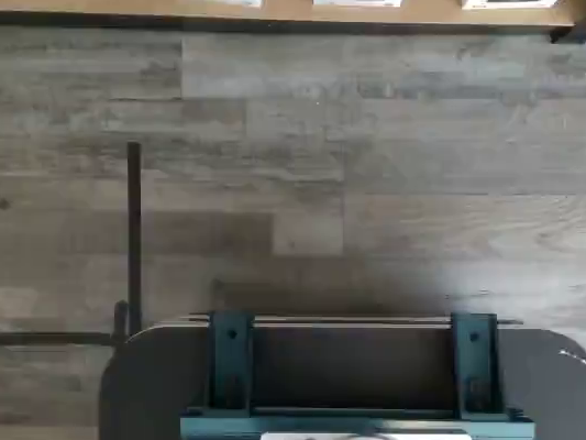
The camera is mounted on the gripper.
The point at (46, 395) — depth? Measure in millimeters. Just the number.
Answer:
1005
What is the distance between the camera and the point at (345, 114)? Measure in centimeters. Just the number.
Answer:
99.0
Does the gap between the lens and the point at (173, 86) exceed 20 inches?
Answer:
yes
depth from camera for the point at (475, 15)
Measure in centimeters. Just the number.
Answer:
91.5
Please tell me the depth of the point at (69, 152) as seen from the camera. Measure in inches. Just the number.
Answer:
39.6
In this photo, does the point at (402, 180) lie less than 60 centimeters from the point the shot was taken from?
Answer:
no
